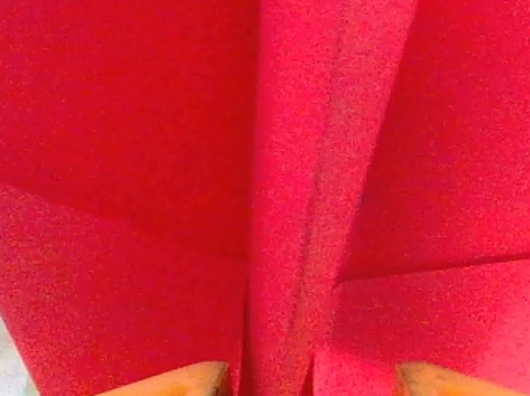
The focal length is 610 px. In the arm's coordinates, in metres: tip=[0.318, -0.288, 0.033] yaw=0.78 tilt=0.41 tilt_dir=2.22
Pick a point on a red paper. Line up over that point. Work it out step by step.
Red paper: pixel (420, 17)
Going straight down, the gripper lands at: (309, 335)
Error right in the image ≈ 0.017 m
Error up in the image ≈ 0.052 m
Image right, in the arm's axes = (cos(yaw), sin(yaw)) = (cos(0.78), sin(0.78)) = (0.711, 0.703)
Image up, in the arm's axes = (-sin(yaw), cos(yaw)) = (-0.703, 0.711)
Move = error right × image right + error up × image up = 0.017 × (0.711, 0.703) + 0.052 × (-0.703, 0.711) = (-0.024, 0.049) m
Target = tip + move = (0.318, -0.288) + (-0.024, 0.049) = (0.294, -0.239) m
Length of the move = √((-0.024)² + 0.049²) = 0.055 m
Already lined up (within 0.02 m)? 0.055 ≥ 0.02, so no
